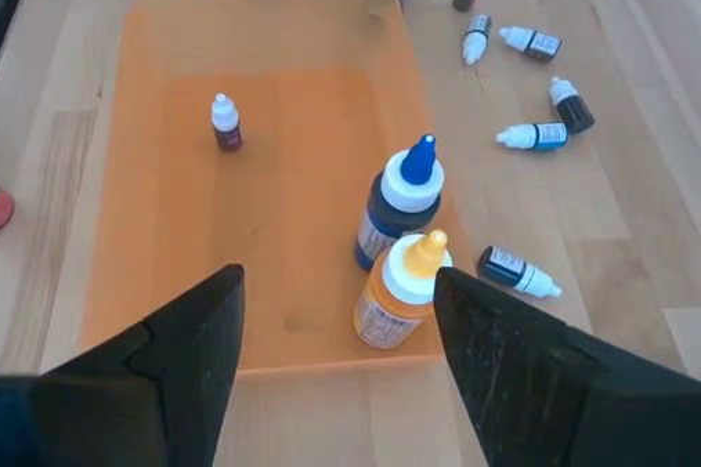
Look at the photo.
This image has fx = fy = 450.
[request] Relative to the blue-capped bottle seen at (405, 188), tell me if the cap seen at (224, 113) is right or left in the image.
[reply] left
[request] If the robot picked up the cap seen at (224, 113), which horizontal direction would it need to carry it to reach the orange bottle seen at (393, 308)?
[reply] right
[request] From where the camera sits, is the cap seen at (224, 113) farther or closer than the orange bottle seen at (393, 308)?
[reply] farther
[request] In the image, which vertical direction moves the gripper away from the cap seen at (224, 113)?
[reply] down
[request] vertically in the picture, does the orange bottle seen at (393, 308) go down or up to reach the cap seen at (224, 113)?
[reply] up
